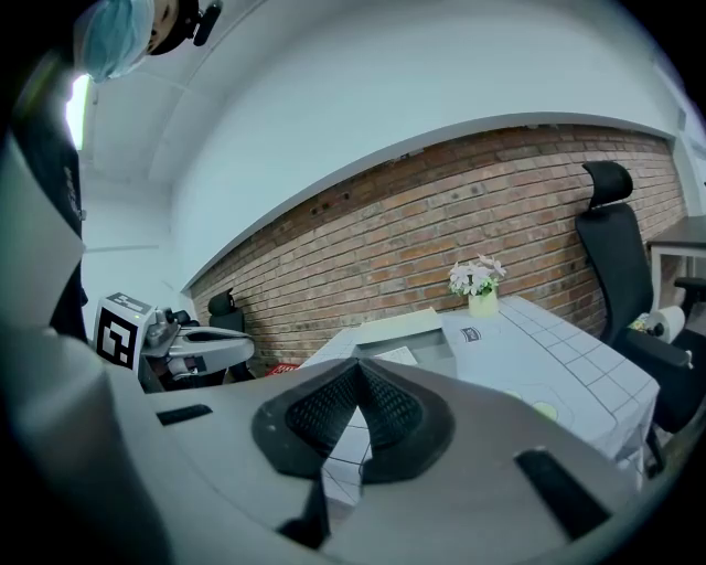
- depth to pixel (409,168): 0.625 meters
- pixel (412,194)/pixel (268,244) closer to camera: pixel (412,194)
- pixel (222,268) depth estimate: 1.309 meters
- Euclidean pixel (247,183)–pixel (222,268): 0.884 meters
